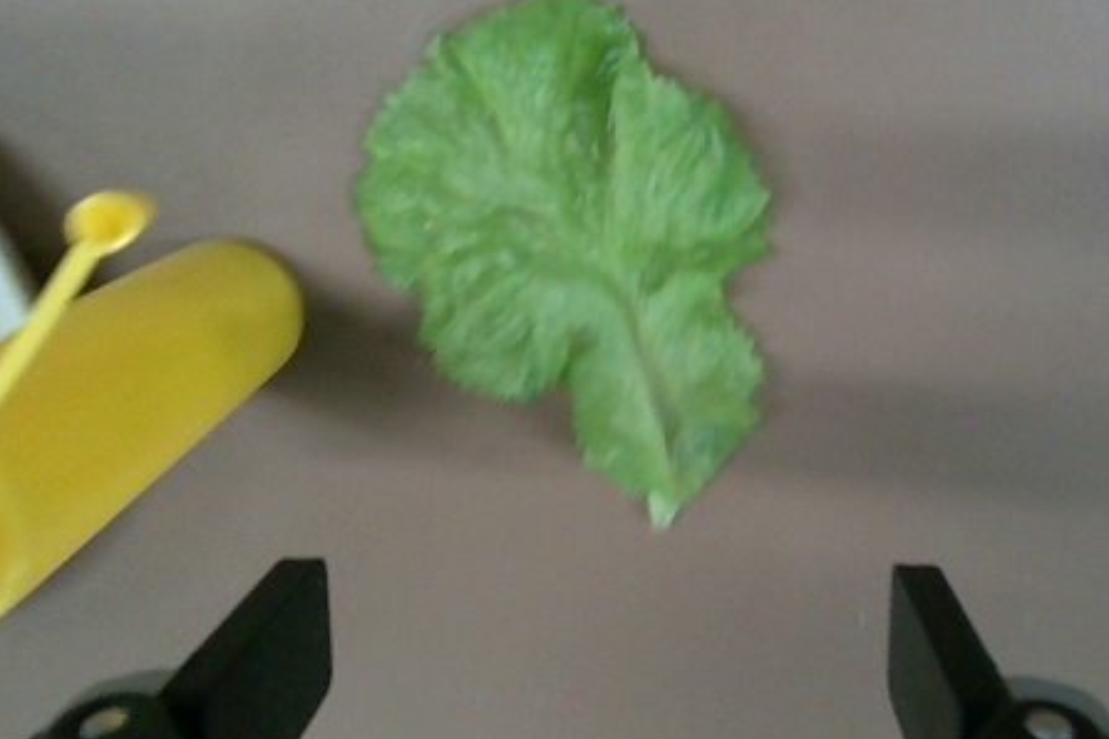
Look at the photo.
[request] Is the lettuce leaf at (x=566, y=202) small enough across to fit a 0.11 metres opening?
[reply] No
[request] Give the depth of the lettuce leaf at (x=566, y=202) relative to the camera.
[reply] It's about 0.281 metres away.
